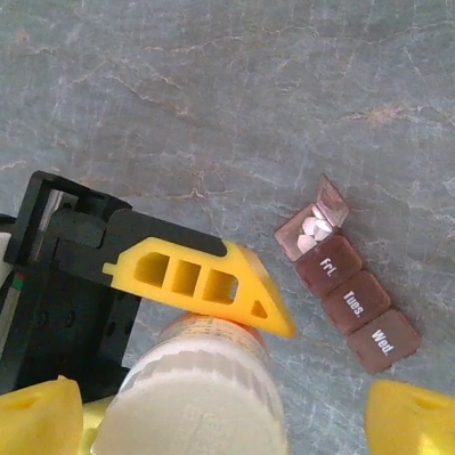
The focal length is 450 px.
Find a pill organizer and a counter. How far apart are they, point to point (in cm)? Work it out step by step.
Pill organizer: at (348, 287), depth ≈ 28.4 cm
Counter: at (424, 99), depth ≈ 28.3 cm
Offset across the image ≈ 13.0 cm
Depth offset = 28.4 - 28.3 = 0.1 cm
Straight-line distance = √(offset across the image² + depth offset²) = √(13.0² + 0.1²) = 13.0 cm
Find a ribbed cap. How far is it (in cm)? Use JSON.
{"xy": [189, 431], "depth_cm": 9.0}
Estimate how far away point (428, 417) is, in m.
0.073
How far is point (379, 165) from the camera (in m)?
0.297
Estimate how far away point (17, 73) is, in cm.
46.9
